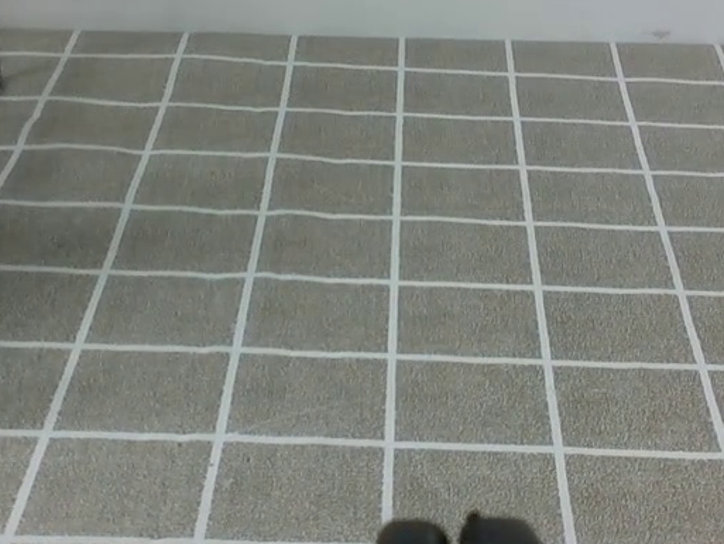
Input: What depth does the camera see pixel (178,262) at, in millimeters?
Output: 456 millimeters
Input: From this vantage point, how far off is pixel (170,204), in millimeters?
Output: 486 millimeters
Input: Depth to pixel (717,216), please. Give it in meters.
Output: 0.487 meters
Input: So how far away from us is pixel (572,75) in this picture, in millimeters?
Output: 581 millimeters
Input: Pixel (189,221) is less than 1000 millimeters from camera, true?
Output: Yes
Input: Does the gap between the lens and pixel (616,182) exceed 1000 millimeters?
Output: No
